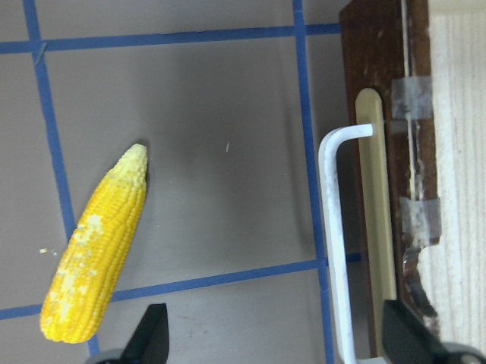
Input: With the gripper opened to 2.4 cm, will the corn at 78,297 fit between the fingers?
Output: no
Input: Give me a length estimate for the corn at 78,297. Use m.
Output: roughly 0.18 m
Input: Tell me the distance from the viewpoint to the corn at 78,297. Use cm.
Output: roughly 29 cm
